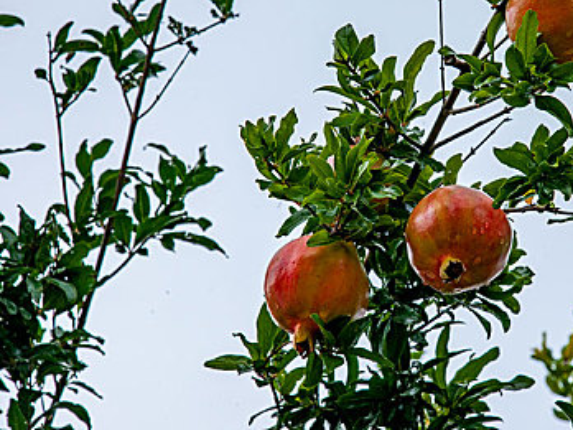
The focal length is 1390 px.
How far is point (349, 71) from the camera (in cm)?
119.4
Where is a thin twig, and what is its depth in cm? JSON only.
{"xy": [475, 51], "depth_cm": 121.1}
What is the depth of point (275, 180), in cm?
123.4
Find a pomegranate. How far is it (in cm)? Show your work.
Pixel: (315, 287)
Endpoints: (274, 317), (358, 256)
Span in the image = sqrt((358 - 274)**2 + (317 - 256)**2) = 104 px
Actual span ~ 8.5 cm
Depth = focal length * actual span / span in the image = 1390 * 8.5 / 104 = 113.6 cm
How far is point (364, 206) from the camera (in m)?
1.16
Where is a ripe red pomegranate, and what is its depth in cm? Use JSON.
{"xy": [565, 9], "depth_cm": 115.8}
